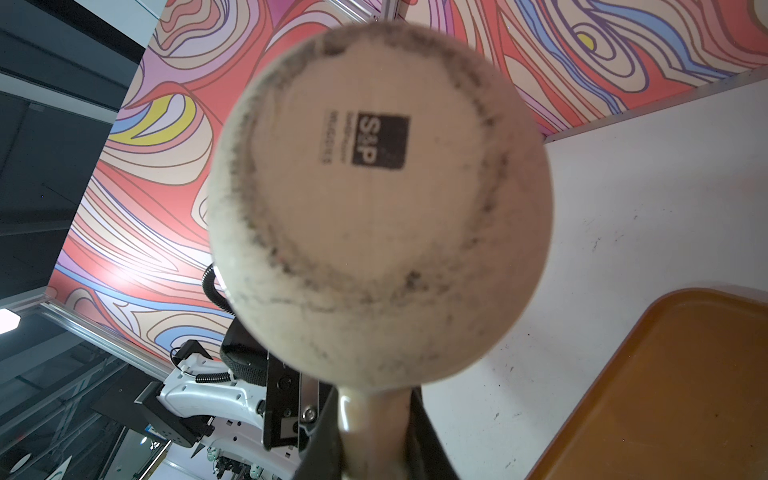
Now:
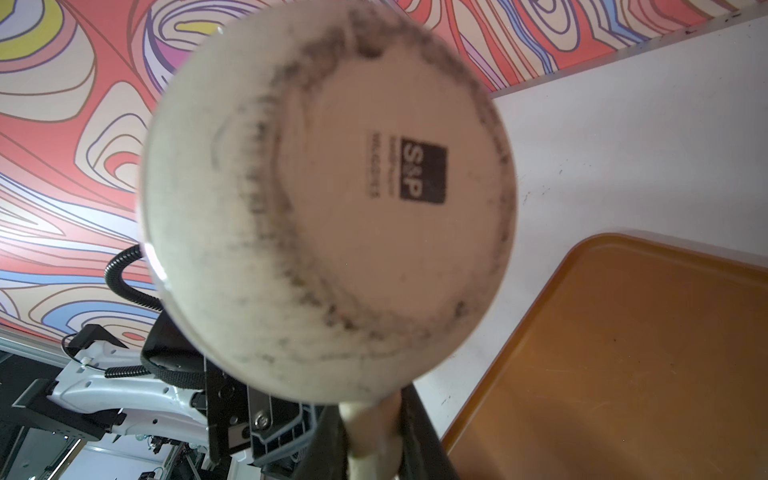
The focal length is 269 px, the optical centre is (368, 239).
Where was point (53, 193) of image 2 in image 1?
[174, 238]
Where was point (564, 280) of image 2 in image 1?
[646, 339]
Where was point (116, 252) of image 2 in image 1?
hidden
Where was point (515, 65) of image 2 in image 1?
[576, 108]
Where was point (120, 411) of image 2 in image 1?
[209, 421]
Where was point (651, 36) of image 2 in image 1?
[737, 71]
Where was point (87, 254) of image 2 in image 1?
[191, 287]
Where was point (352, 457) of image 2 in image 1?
moved
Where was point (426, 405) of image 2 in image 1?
[488, 466]
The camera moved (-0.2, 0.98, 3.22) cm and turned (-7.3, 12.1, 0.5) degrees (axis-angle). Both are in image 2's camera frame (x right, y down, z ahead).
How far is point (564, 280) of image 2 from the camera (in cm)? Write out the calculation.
Match in image 1: (646, 339)
Lens distortion: small
With the camera's turn undone = (646, 339) rotated by (7.3, -12.1, -0.5) degrees = (542, 287)
Shift in x = 542 - 564 = -22 px
Pixels from centre = 542 - 368 = 174 px
Depth = (focal length × move right - pixels from centre × move ahead) / shift = (269 × (-0.2) - 174 × 3.22) / (-22) = (-53.8 - 560.28) / (-22) = -614.08 / (-22) = 27.9 cm
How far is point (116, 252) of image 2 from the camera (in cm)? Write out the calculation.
Match in image 1: hidden, so can't triangulate
Depth ≈ 61.5 cm
